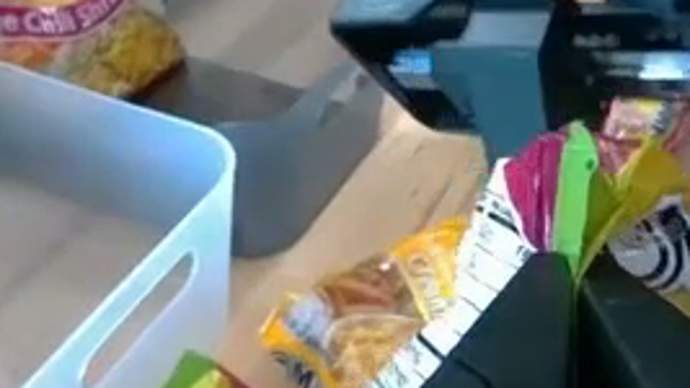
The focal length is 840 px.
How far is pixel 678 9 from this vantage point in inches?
6.27

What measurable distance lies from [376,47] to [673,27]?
0.073 meters

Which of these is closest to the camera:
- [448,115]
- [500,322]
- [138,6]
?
[500,322]

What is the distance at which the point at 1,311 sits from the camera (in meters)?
0.368

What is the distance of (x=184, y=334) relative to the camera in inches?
12.69

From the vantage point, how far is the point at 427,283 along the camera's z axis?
0.333 meters

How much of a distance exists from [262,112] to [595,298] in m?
0.393

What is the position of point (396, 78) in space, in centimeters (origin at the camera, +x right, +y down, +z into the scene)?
(1.4, -2.9, 21.2)

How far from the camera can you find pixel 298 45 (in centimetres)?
51.7

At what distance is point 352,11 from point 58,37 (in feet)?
0.849

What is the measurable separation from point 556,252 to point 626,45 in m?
0.088

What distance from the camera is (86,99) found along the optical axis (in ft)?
1.131

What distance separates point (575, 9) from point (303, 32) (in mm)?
368

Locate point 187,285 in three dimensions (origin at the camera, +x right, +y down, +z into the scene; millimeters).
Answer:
(-53, 32, 310)

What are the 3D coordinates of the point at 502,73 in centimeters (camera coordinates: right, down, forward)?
(3.2, -2.4, 16.7)

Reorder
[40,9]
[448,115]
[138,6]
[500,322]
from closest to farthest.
[500,322] → [448,115] → [40,9] → [138,6]

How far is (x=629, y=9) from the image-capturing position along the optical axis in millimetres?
167

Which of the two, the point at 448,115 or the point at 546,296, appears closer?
the point at 546,296

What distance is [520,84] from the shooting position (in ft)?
0.544

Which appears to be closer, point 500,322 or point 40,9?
point 500,322

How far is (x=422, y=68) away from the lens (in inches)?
8.06

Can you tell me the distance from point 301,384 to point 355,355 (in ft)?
0.089
